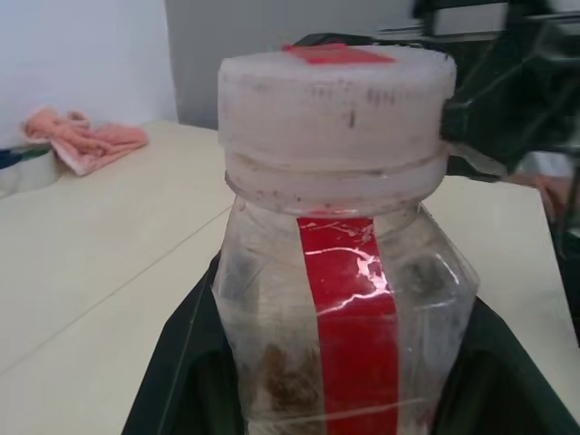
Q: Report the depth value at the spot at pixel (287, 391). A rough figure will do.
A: The spot at pixel (287, 391) sits 0.06 m from the camera.
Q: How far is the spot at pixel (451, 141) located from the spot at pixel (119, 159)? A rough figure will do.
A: In the real scene, the spot at pixel (451, 141) and the spot at pixel (119, 159) are separated by 0.62 m, point to point.
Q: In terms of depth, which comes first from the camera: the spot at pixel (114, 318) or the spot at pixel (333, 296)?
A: Comparing the spot at pixel (114, 318) with the spot at pixel (333, 296), the nearer to the camera is the spot at pixel (333, 296).
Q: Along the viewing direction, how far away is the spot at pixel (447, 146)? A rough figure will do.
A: Along the camera's viewing axis, the spot at pixel (447, 146) is 0.06 m out.
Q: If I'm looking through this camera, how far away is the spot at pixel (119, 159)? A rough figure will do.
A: The estimated depth of the spot at pixel (119, 159) from the camera is 0.59 m.
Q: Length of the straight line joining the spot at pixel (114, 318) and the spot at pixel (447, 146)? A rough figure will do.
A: The distance of the spot at pixel (114, 318) from the spot at pixel (447, 146) is about 0.30 m.
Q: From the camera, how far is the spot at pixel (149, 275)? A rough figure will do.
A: Seen from the camera, the spot at pixel (149, 275) lies at a depth of 0.34 m.
